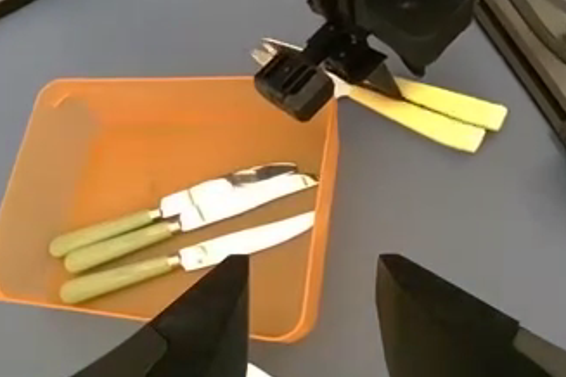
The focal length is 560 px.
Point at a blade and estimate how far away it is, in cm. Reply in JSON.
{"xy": [257, 239], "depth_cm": 43.3}
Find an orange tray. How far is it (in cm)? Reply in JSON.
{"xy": [134, 137], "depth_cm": 50.8}
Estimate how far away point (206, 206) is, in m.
0.45
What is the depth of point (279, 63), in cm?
38.5
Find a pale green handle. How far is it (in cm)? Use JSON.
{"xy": [90, 286], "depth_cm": 45.0}
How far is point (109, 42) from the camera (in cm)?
56.4
